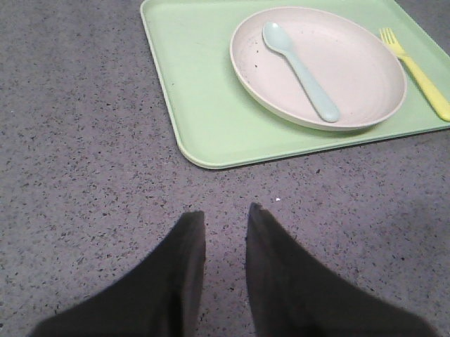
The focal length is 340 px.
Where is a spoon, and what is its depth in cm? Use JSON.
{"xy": [277, 40], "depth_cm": 41.9}
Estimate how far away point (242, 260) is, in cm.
26.8
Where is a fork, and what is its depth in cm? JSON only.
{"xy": [439, 103], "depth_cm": 39.8}
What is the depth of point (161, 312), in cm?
6.3
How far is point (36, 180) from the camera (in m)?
0.28
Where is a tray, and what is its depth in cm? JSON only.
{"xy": [223, 130], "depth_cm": 34.0}
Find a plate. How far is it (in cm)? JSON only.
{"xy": [358, 71], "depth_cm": 41.5}
